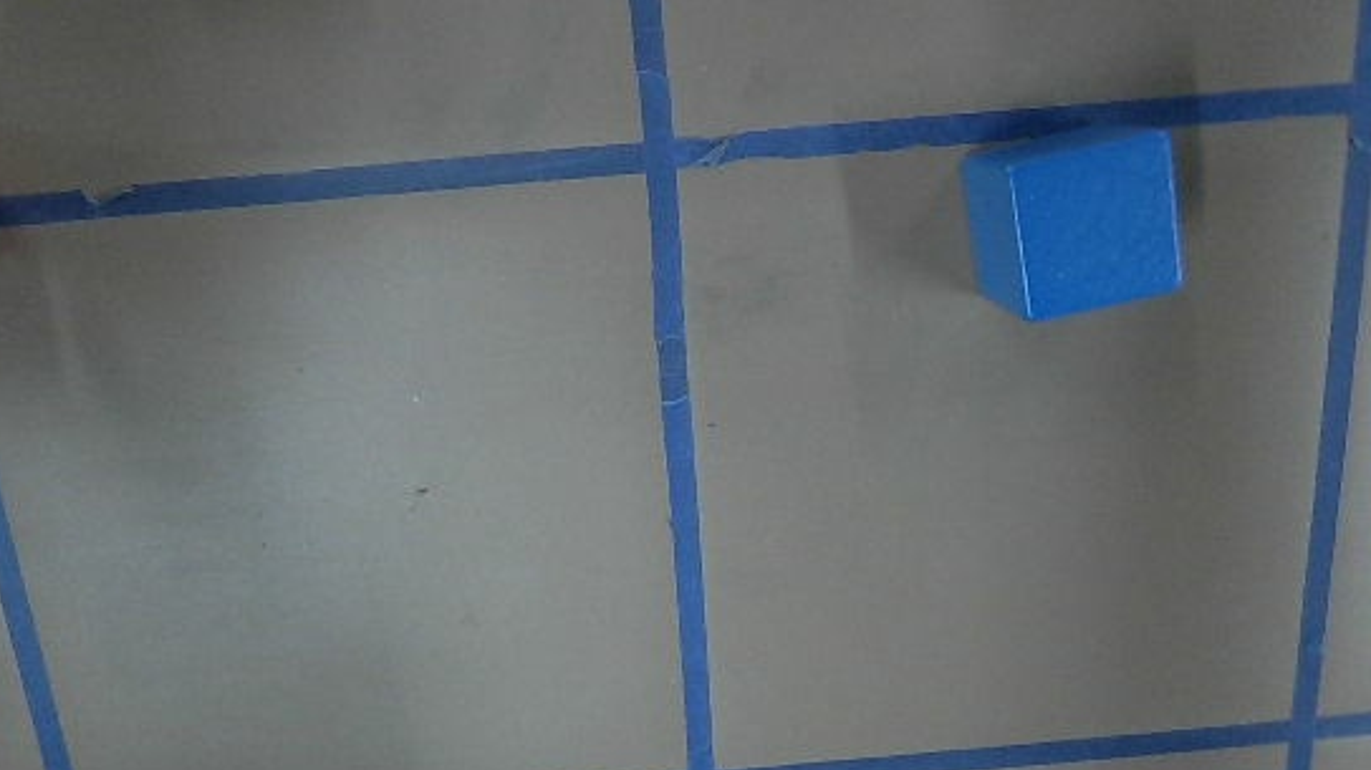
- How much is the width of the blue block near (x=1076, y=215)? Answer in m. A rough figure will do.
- about 0.06 metres
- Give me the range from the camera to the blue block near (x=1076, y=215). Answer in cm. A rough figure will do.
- about 35 centimetres
